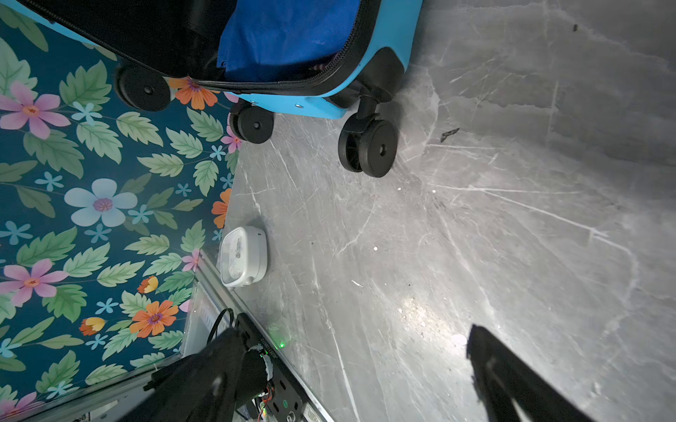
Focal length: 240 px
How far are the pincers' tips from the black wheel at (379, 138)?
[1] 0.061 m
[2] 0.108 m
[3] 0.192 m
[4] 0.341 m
[3]
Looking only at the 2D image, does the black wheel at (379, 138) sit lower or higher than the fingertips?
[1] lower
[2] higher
[2]
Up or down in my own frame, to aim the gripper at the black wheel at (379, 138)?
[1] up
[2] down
[1]
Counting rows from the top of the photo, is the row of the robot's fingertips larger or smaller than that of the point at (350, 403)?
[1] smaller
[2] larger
[1]
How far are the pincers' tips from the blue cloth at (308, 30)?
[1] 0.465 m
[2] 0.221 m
[2]
